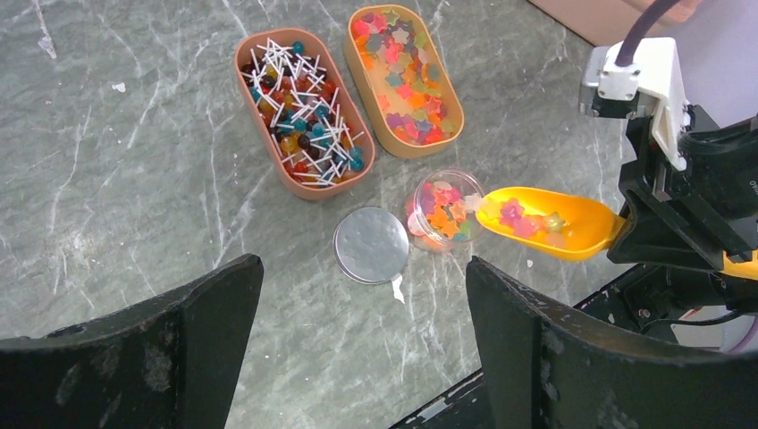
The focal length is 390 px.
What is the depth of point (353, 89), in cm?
47.7
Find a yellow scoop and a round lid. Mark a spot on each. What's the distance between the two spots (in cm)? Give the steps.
Yellow scoop: pixel (593, 222), depth ≈ 33.5 cm
Round lid: pixel (369, 232), depth ≈ 42.4 cm
Gap across the image ≈ 19.7 cm
Depth gap = 42.4 - 33.5 = 8.9 cm
Total distance = √(gap across the image² + depth gap²) = √(19.7² + 8.9²) = 21.6 cm
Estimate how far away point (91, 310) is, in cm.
34.2
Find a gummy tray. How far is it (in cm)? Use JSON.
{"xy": [374, 89], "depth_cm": 47.6}
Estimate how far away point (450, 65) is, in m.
0.528
